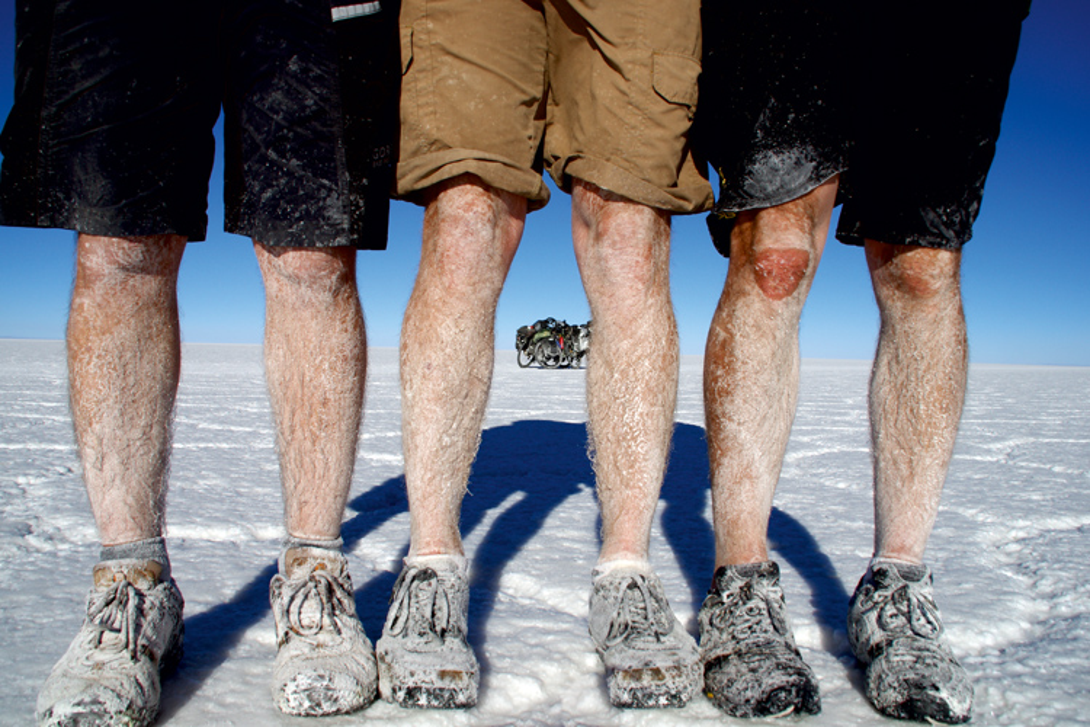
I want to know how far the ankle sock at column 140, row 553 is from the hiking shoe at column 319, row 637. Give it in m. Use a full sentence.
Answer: distance from the ankle sock at column 140, row 553 to the hiking shoe at column 319, row 637 is roughly 0.244 metres
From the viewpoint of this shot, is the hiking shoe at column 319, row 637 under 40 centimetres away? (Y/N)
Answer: N
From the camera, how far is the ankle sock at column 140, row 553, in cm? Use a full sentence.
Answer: From the viewpoint of this photo, the ankle sock at column 140, row 553 is 87.6 centimetres away.
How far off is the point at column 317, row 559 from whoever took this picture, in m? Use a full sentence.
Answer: The point at column 317, row 559 appears at a camera distance of 0.893 metres.
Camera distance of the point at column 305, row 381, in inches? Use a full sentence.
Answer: Seen from the camera, the point at column 305, row 381 lies at a depth of 37.0 inches.
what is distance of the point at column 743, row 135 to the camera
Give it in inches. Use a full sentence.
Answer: The point at column 743, row 135 appears at a camera distance of 36.7 inches.
